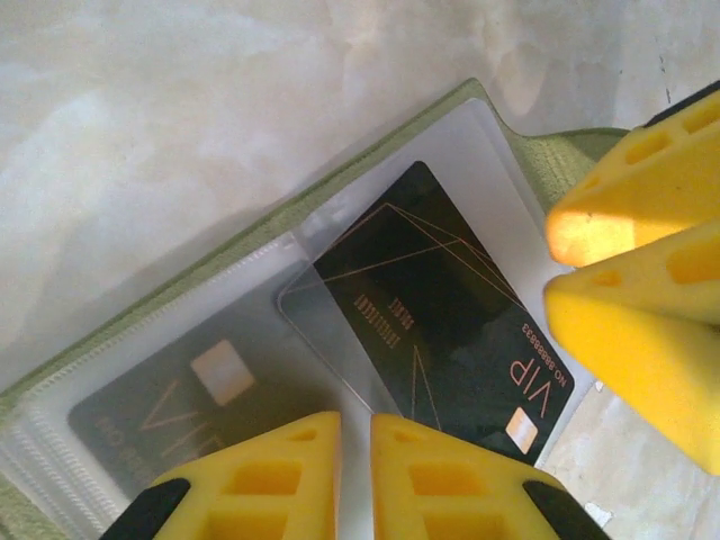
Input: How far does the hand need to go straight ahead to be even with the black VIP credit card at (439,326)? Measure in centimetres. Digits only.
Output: 3.1
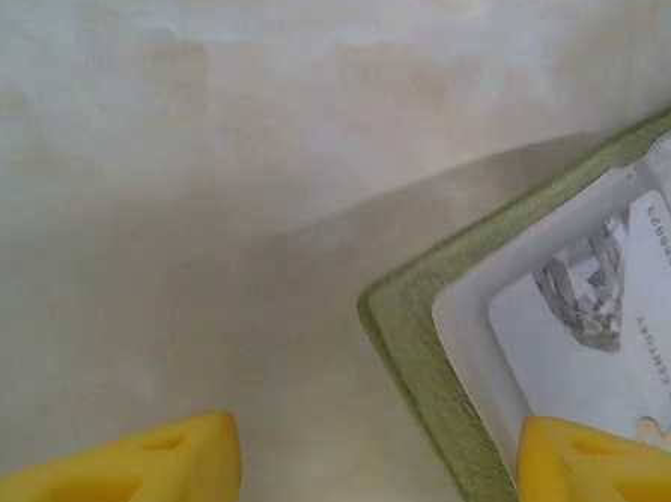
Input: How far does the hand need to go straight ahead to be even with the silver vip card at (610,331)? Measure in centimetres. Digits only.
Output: 3.2
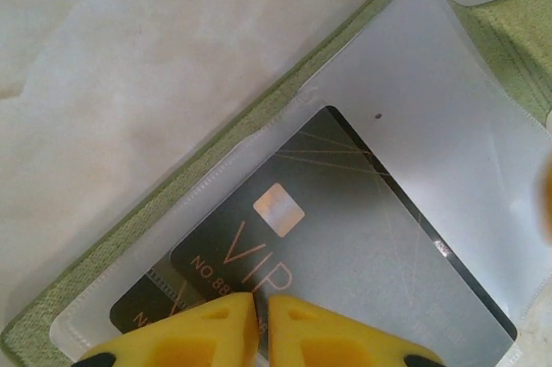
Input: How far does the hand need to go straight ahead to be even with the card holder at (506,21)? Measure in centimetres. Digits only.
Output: 7.6
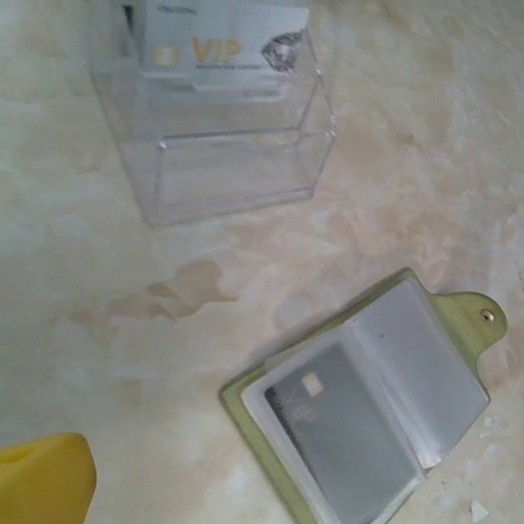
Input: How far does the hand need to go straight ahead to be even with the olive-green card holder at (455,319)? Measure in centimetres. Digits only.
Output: 21.2
